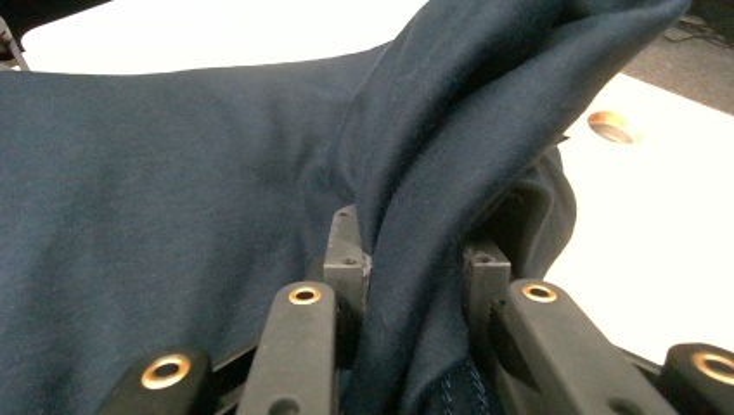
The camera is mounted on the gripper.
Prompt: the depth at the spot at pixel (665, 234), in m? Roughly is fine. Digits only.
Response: 0.27

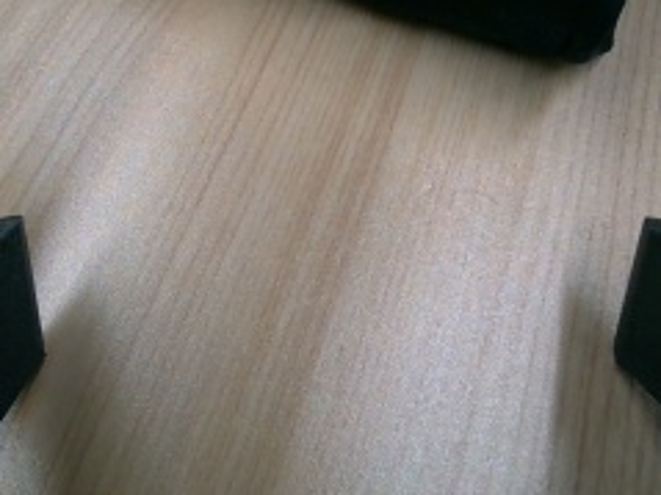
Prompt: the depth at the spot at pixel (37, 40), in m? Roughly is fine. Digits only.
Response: 0.12

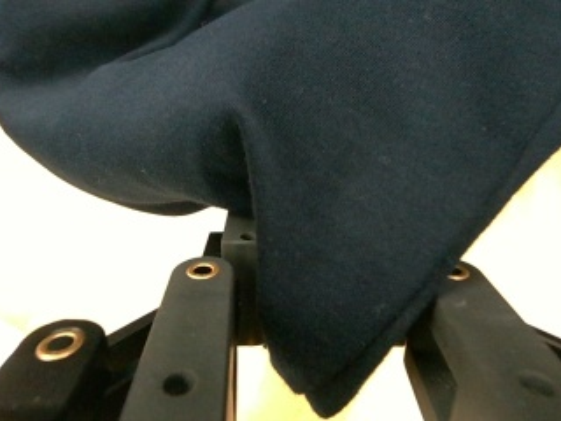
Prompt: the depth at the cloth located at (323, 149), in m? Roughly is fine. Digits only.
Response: 0.07

